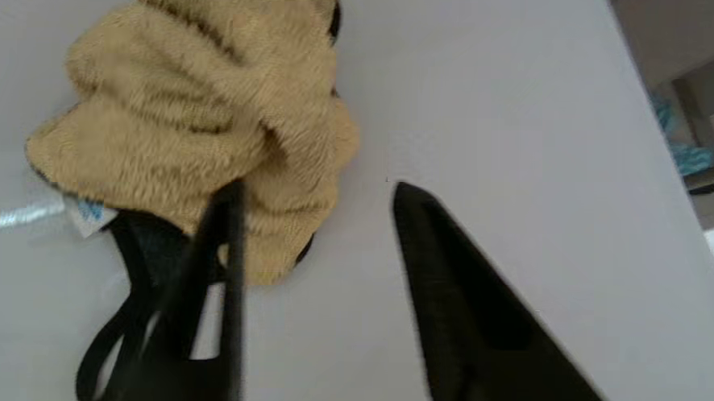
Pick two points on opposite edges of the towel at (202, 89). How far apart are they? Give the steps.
Actual size ≈ 10.9 cm
Edge pixels: (86, 32), (349, 162)
Size in the image = √((349 − 86)² + (162 − 32)²) = 293 px
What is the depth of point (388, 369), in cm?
23.2
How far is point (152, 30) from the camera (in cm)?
16.7
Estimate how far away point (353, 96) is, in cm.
25.3
